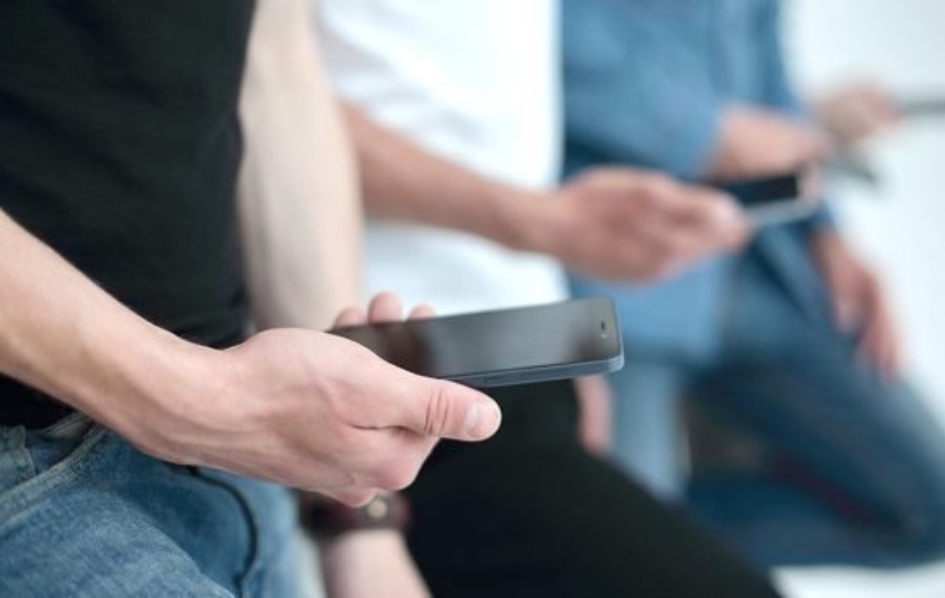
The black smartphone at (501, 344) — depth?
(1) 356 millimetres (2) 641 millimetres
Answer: (2) 641 millimetres
